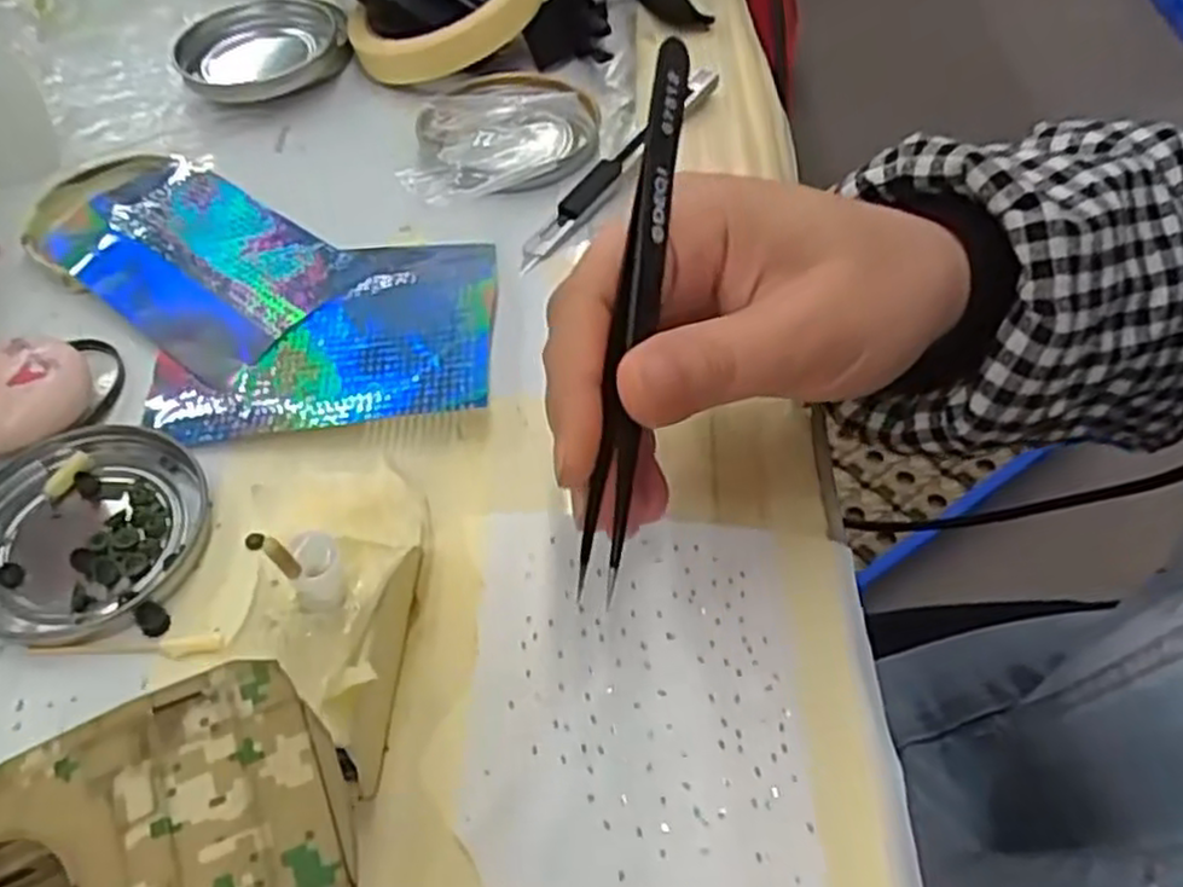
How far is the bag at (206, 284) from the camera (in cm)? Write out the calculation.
Edge pixels: (77, 173), (290, 330)
Real size across the line of sight ~ 10.4 cm
Size in pixels = sqrt((290 - 77)**2 + (330 - 173)**2) = 265 px
Focal length ~ 870 px
Distance from the camera = focal length * real size / size in pixels = 870 * 10.4 / 265 = 34.1 cm
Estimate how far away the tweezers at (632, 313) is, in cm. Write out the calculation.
Edge pixels: (682, 43), (610, 579)
Real size across the line of sight ~ 12.8 cm
Size in pixels = sqrt((682 - 610)**2 + (579 - 43)**2) = 541 px
Distance from the camera = focal length * real size / size in pixels = 870 * 12.8 / 541 = 20.6 cm
